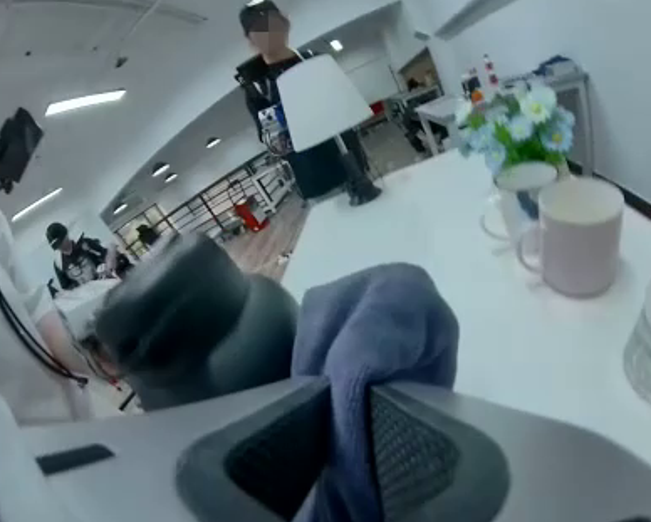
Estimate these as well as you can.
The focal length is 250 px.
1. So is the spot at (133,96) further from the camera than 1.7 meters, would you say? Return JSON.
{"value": true}
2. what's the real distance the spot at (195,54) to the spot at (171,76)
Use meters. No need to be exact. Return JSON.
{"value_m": 0.52}
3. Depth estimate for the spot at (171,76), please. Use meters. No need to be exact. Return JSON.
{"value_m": 3.17}
